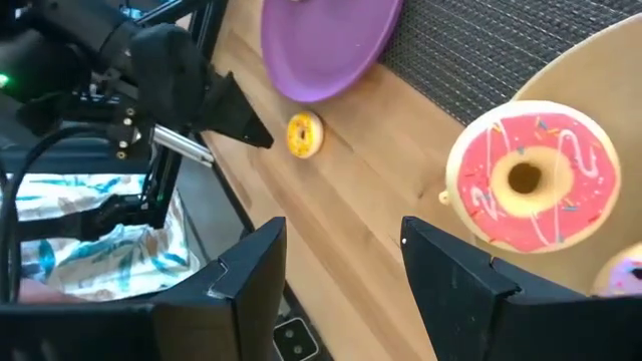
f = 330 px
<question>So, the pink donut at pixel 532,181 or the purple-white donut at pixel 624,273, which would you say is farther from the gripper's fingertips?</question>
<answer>purple-white donut</answer>
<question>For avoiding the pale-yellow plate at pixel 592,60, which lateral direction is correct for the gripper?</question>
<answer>left</answer>
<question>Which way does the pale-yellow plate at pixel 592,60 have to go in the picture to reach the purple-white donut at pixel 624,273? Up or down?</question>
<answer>down</answer>
